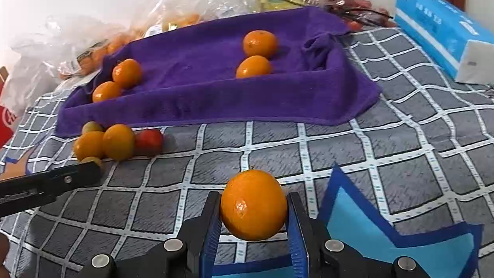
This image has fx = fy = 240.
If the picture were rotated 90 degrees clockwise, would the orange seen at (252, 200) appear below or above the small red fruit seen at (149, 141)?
Below.

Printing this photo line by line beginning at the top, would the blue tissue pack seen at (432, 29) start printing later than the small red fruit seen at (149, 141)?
No.

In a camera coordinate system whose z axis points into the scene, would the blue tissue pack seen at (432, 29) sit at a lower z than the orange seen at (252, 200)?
No.

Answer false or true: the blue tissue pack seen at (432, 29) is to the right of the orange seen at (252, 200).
True.

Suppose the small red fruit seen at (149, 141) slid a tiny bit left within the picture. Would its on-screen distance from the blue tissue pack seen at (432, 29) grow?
Yes.

